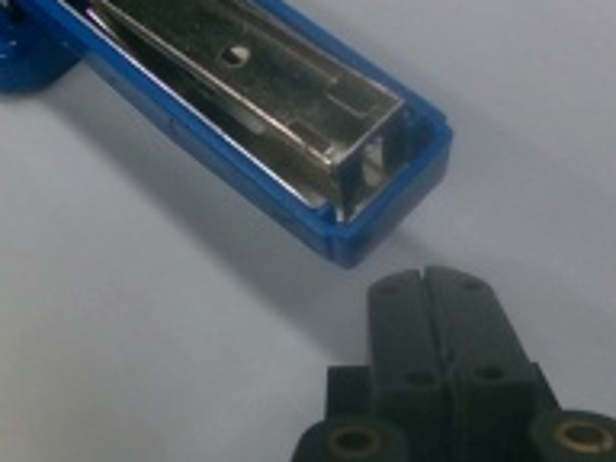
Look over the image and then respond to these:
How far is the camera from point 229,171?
0.329 ft

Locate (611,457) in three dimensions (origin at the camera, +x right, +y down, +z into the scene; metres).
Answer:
(0.029, 0.021, 0.063)

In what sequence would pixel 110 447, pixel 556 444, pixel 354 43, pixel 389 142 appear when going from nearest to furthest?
1. pixel 556 444
2. pixel 389 142
3. pixel 110 447
4. pixel 354 43

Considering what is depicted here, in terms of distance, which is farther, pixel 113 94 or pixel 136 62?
pixel 113 94

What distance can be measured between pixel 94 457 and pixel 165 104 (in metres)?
0.06

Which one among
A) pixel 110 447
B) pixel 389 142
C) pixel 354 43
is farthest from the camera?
pixel 354 43

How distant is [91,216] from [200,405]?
0.140 ft

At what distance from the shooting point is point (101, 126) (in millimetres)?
142

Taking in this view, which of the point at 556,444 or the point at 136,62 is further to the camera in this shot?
the point at 136,62

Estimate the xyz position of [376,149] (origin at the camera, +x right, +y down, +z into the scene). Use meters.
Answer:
(0.009, -0.011, 0.091)

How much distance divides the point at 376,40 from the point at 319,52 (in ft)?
0.16

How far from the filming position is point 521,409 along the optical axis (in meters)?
0.07

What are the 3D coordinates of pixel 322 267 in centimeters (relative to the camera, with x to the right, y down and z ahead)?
(0.3, 0.7, 12.4)

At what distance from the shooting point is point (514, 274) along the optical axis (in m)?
0.12

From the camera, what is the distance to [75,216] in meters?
0.14

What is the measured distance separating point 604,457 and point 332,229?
43 millimetres

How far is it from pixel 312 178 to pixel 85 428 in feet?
0.20

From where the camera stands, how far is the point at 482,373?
0.08 meters

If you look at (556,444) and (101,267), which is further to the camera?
(101,267)

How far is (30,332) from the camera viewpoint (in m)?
0.13

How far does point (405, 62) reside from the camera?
0.14 meters

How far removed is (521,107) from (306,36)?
0.172 ft

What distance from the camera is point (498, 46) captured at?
0.14 meters
